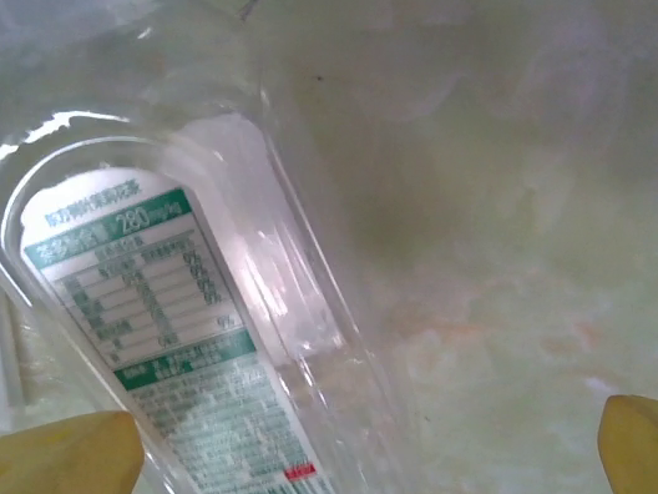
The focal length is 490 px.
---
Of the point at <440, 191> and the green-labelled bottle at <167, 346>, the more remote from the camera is the point at <440, 191>.
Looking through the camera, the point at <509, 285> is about 150 millimeters away.
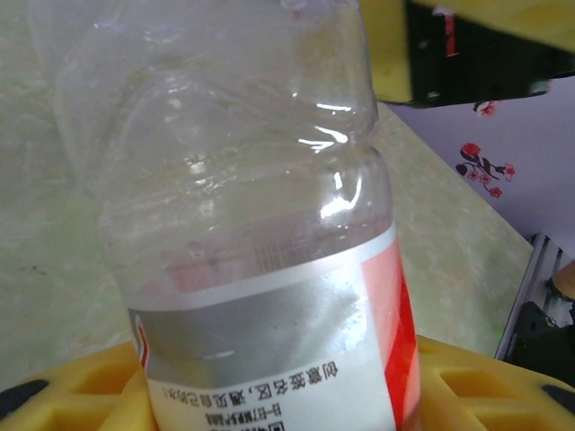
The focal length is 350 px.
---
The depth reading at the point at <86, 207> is 296 millimeters.
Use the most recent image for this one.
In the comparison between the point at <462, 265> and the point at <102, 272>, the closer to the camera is the point at <102, 272>.
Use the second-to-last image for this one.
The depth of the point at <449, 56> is 125 millimeters.
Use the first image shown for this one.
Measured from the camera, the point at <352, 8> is 120 millimeters away.
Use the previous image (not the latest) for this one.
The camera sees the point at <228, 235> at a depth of 80 millimeters.
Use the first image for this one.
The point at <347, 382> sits 160 millimeters from the camera.
